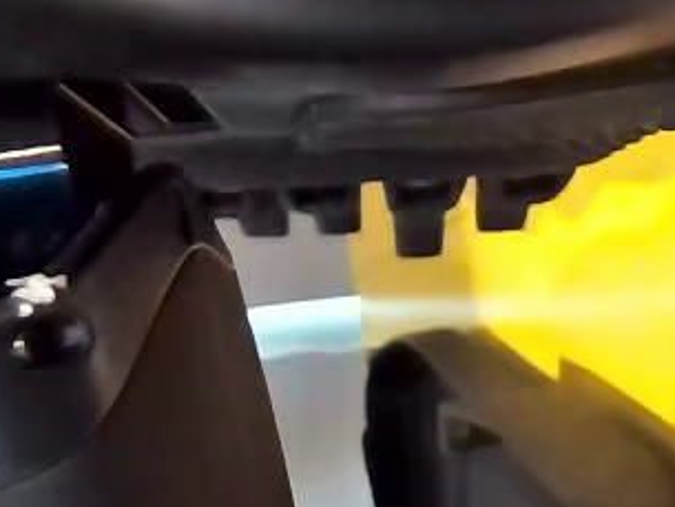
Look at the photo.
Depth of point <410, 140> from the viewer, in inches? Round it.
3

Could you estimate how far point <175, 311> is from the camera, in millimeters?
66

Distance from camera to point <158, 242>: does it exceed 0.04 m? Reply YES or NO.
YES.

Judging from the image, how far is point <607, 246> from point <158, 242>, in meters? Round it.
0.15

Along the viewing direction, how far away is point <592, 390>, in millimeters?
181

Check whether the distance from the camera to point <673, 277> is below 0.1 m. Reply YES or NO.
NO.

